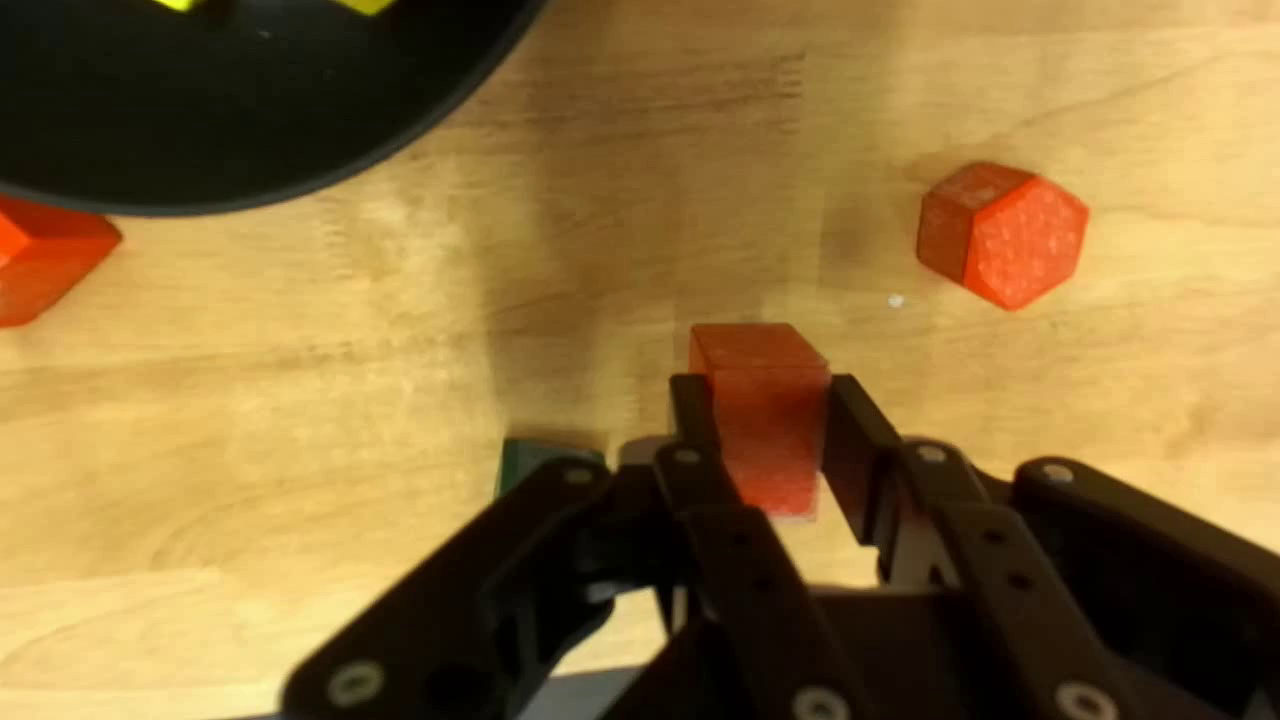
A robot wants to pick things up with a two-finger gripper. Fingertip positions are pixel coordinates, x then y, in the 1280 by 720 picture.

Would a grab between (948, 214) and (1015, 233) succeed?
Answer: No

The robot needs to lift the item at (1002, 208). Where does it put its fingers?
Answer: [[931, 310], [1035, 135]]

